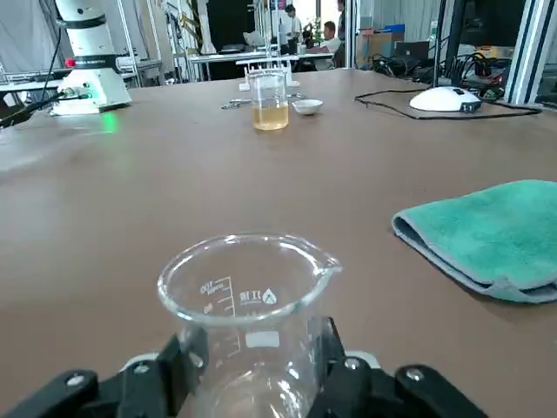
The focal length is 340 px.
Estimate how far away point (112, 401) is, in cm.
9.4
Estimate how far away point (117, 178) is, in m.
0.457
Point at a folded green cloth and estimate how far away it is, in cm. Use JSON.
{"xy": [487, 231], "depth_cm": 24.9}
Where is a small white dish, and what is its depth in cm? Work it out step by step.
Pixel: (305, 105)
Edge pixels: (293, 107), (320, 107)
Size in pixels = 320 - 293 = 27 px
Physical size ≈ 5.8 cm
Depth = focal length * physical size / size in pixels = 340 * 5.8 / 27 = 73.0 cm
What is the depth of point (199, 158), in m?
0.511
